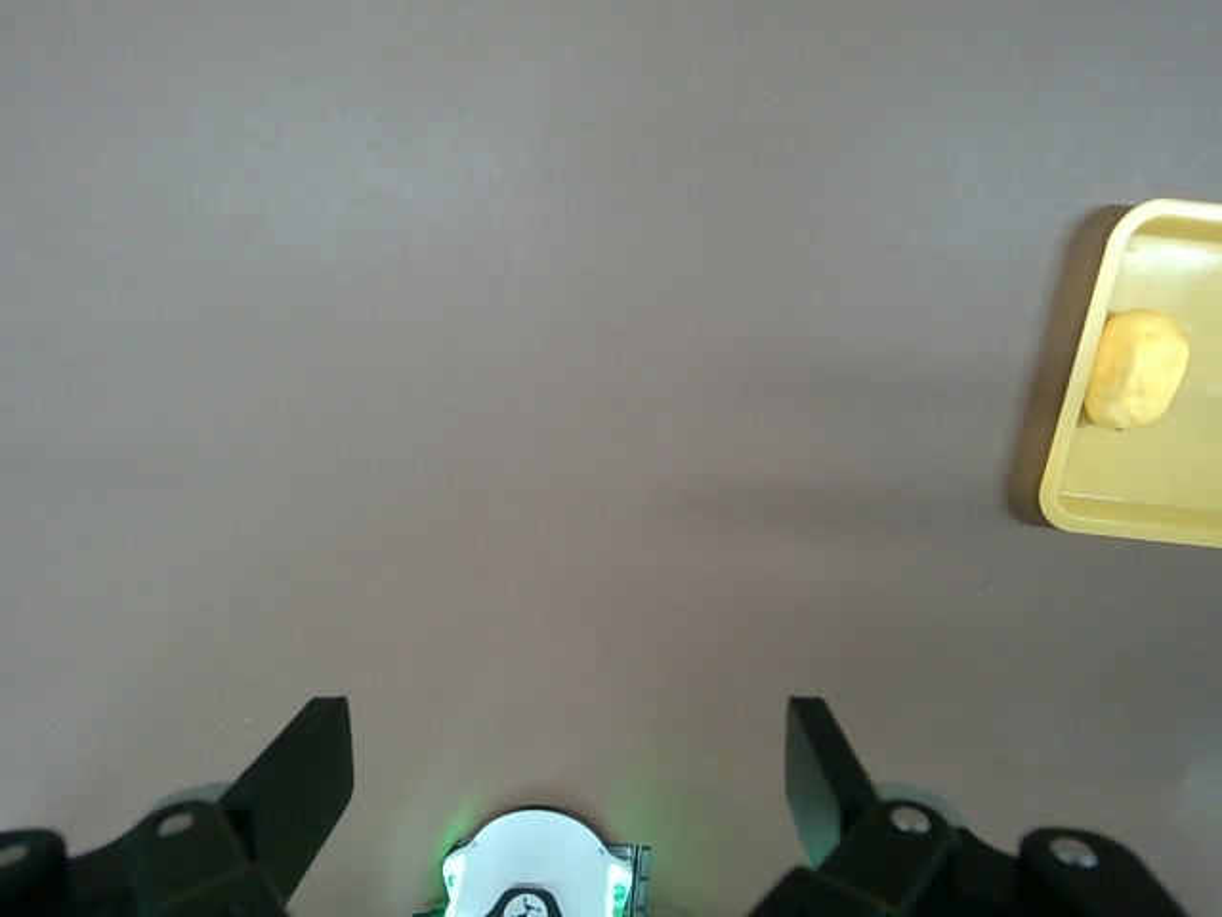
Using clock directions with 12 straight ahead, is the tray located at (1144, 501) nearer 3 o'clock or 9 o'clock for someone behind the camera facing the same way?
3 o'clock
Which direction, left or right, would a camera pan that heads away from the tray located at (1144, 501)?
left
